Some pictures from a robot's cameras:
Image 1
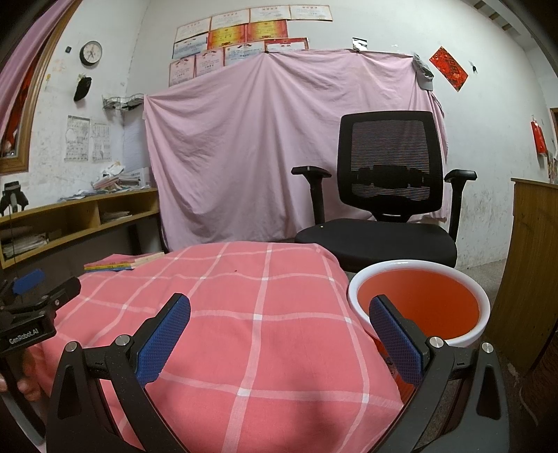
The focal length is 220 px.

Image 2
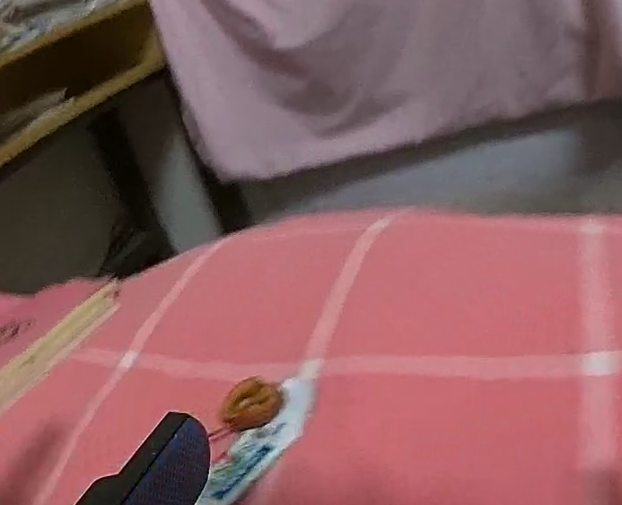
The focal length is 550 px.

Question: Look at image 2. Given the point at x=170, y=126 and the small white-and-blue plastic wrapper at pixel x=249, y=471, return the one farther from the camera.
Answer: the point at x=170, y=126

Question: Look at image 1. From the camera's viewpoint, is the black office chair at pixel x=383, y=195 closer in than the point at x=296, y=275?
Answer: no

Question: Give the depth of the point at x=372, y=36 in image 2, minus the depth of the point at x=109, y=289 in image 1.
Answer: 23.9 in

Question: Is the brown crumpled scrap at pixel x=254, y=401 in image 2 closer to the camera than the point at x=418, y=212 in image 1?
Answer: yes

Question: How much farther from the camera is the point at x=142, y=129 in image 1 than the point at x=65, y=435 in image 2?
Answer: 36.1 in

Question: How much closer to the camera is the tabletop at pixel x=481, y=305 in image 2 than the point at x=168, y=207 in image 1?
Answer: 38.9 in

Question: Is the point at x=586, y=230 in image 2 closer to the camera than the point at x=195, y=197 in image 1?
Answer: yes

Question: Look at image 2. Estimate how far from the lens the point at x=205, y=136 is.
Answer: 42.7 in

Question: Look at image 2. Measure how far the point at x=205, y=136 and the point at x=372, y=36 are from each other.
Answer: 15.4 in

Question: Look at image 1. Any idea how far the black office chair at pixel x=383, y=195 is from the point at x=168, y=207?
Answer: 46.4 in

